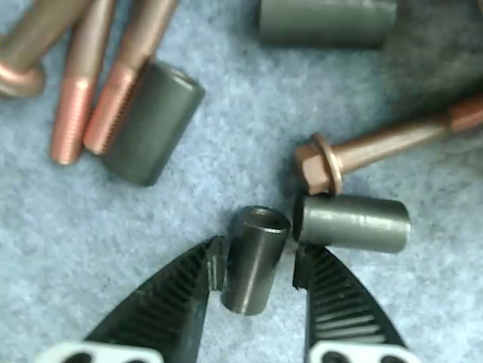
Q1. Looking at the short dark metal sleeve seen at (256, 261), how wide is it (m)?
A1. 0.017 m

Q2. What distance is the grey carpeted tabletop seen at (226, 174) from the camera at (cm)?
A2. 11.6 cm

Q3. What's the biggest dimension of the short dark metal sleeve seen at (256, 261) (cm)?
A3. 3.7 cm

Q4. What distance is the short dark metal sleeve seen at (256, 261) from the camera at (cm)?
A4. 10.9 cm

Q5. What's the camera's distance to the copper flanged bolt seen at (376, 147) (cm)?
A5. 10.3 cm

